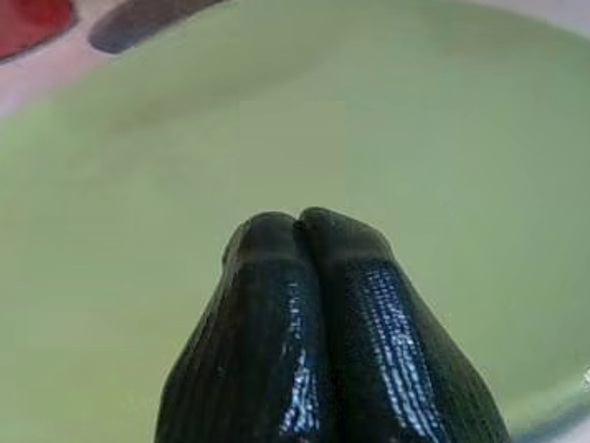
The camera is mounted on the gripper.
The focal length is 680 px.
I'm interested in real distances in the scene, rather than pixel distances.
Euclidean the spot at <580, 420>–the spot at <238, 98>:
0.167 m
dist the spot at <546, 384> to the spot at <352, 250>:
0.051 m
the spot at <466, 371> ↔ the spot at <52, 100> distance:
0.240 m
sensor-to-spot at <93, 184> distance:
0.220 m
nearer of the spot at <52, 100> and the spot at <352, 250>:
the spot at <352, 250>
